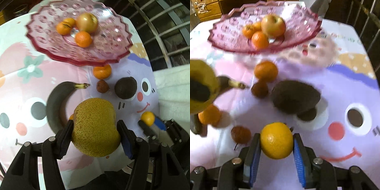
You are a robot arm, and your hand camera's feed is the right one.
Prompt: If I'm looking through this camera, how far away is the small yellow-orange citrus fruit located at (277, 140)?
A: 2.0 in B: 3.9 in
Response: B

Prompt: How wide is the small yellow-orange citrus fruit located at (277, 140) where the fingers would close on it?
A: 0.5 in B: 1.1 in
Response: B

